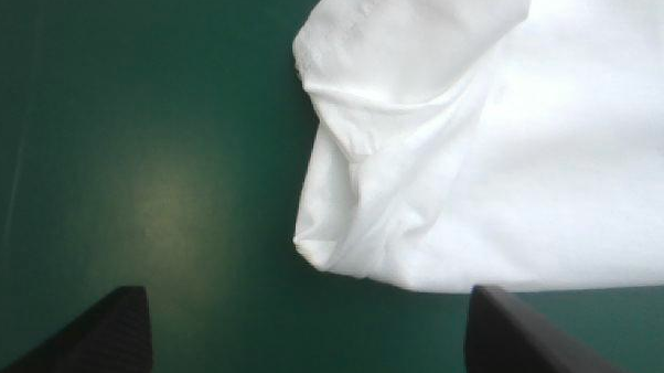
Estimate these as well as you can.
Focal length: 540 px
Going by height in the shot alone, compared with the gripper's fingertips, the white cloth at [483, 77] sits higher.
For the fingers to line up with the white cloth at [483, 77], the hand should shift 6.7 cm right.
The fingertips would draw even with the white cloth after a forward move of 10.9 cm.
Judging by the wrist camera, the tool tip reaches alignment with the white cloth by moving up.
